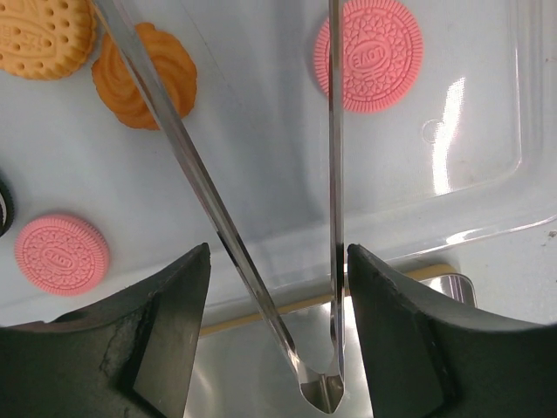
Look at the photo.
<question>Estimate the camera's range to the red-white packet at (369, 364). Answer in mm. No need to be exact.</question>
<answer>red-white packet not found</answer>
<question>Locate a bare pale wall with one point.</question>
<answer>not in the image</answer>
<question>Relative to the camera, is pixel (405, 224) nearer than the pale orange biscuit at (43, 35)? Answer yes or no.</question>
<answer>no</answer>
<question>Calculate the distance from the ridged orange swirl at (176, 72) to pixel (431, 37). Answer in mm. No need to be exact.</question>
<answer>107 millimetres</answer>
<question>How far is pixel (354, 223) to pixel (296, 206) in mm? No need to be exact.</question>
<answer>31 millimetres</answer>
